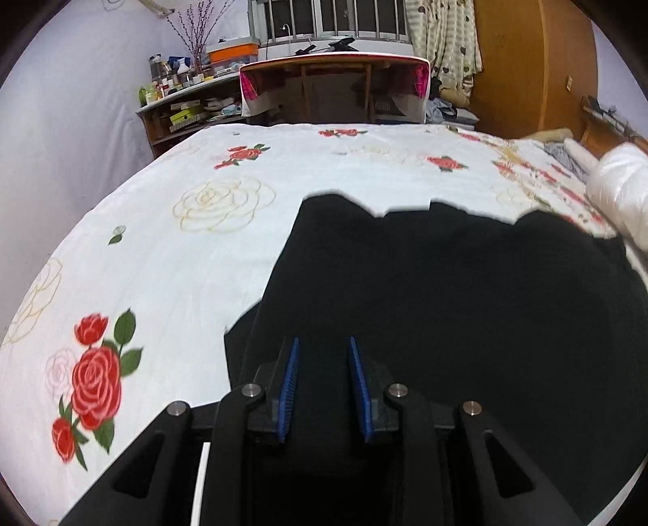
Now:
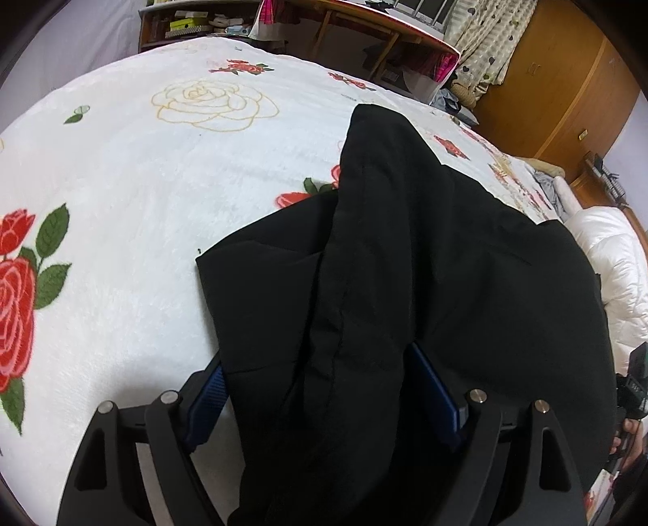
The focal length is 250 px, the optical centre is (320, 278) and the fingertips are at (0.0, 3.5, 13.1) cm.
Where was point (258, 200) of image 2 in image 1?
[262, 284]
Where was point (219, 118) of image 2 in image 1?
[228, 218]
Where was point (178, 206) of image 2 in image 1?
[208, 302]
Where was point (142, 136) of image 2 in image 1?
[173, 249]
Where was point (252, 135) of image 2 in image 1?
[255, 227]
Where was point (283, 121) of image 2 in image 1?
[279, 205]
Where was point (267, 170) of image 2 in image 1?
[268, 257]
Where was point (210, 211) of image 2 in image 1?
[230, 301]
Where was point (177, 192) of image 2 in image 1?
[206, 292]
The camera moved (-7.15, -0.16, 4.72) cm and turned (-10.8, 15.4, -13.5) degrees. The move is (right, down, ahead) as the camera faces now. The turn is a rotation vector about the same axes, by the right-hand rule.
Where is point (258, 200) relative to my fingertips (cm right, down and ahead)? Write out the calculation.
Match in image 1: (262, 284)
Lens distortion: small
Without the rotation = (262, 284) rotated by (10.8, -15.4, 13.5) degrees = (189, 210)
Disparity in x = 189 - 258 = -69 px
Pixels from centre = 189 - 320 = -131 px
Depth = (focal length · move right - pixels from centre · move ahead) / disparity = (250 · (-7.15) - (-131) · 4.72) / (-69) = (-1787.5 - (-618.32)) / (-69) = -1169.18 / (-69) = 16.9 cm
Right of the camera ≈ -4.5 cm
Down from the camera ≈ -5.6 cm
Offset = (right, down, depth) - fingertips = (-4.5, -5.6, 16.9) - (0.0, 3.5, 13.1) = (-4.5, -9.1, 3.8) cm
If I closed now, would that point be between the fingertips? no
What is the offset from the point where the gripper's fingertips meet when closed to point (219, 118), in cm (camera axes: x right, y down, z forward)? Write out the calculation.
Match in image 1: (228, 218)
Lens distortion: too large to triangulate
Depth by eye ≈ 22.4 cm
Right of the camera ≈ -11.5 cm
Down from the camera ≈ -18.2 cm
Offset = (right, down, depth) - fingertips = (-11.5, -18.2, 22.4) - (0.0, 3.5, 13.1) = (-11.5, -21.7, 9.3) cm
If I closed now, would that point be between the fingertips? no
